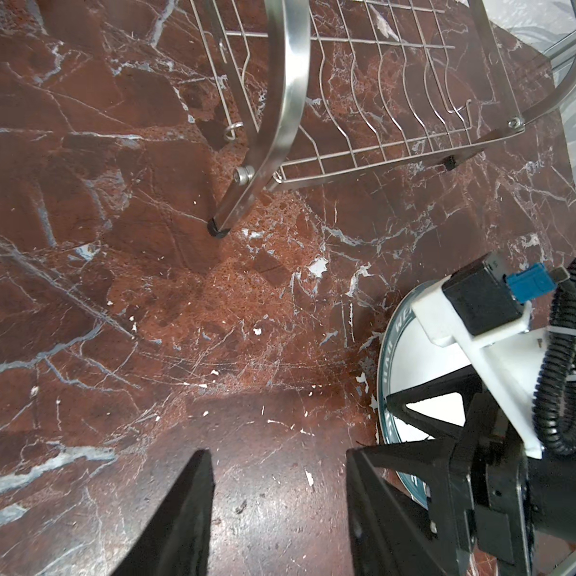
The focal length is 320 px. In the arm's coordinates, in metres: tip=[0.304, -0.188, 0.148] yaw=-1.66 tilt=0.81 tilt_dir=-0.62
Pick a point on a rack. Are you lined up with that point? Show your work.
Rack: pixel (331, 77)
Going straight down, the gripper lands at: (181, 411)
Offset right in the image ≈ 0.128 m
Offset up in the image ≈ 0.291 m
Image right, in the arm's axes = (cos(yaw), sin(yaw)) = (cos(-1.66), sin(-1.66)) = (-0.089, -0.996)
Image up, in the arm's axes = (-sin(yaw), cos(yaw)) = (0.996, -0.089)
Move = offset right × image right + offset up × image up = 0.128 × (-0.089, -0.996) + 0.291 × (0.996, -0.089) = (0.278, -0.153) m
New position = tip + move = (0.304, -0.188) + (0.278, -0.153) = (0.582, -0.341) m
Length of the move = √(0.278² + (-0.153)²) = 0.317 m
Lined up (within 0.02 m)? 0.317 ≥ 0.02, so no
